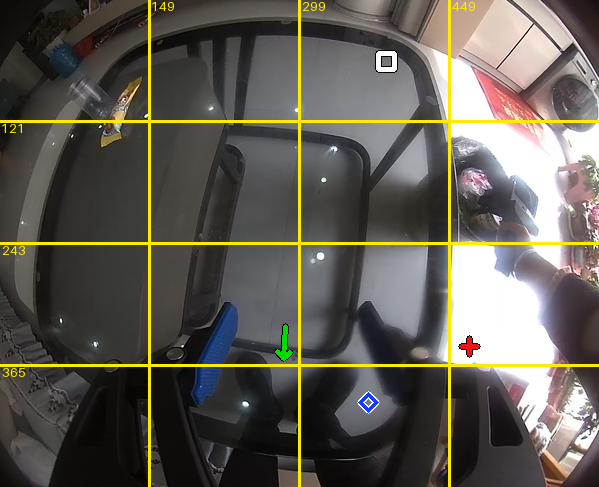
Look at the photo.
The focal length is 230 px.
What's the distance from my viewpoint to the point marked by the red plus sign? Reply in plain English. 640 millimeters, roughly.
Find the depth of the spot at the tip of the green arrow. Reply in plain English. 625 millimeters.
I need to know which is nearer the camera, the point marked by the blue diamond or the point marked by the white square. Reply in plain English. The point marked by the blue diamond is closest.
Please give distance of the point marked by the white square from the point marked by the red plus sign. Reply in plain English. Straight line: 1293 millimeters.
